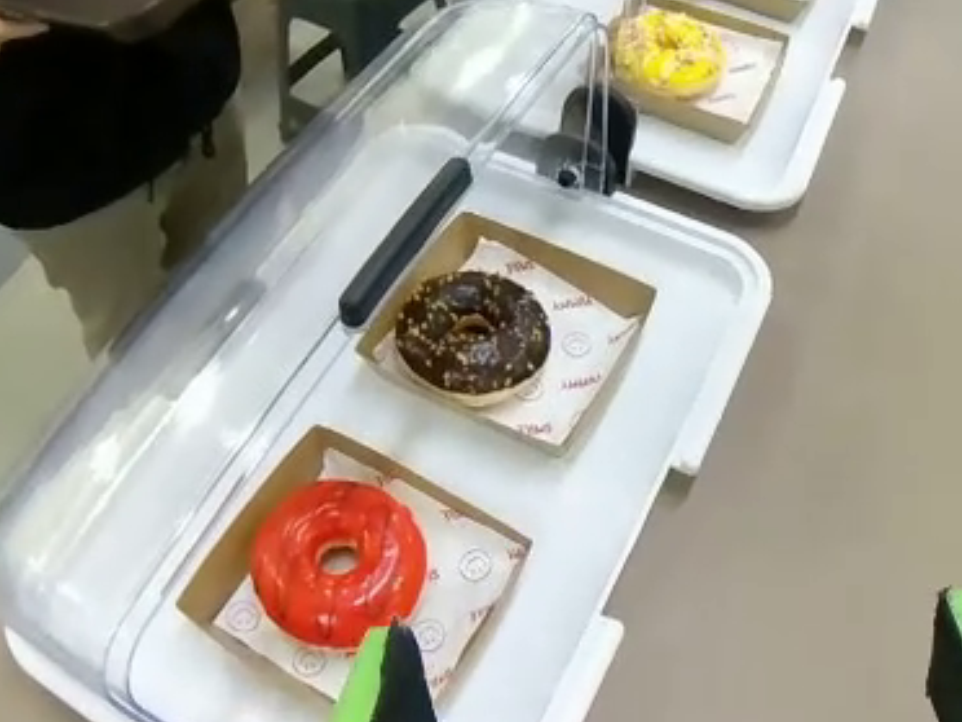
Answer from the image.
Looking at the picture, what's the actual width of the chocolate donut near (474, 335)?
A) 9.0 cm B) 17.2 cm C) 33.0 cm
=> A
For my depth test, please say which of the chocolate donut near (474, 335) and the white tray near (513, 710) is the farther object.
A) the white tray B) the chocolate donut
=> B
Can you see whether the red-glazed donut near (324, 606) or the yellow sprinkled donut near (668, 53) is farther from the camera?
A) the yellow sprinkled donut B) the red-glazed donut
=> A
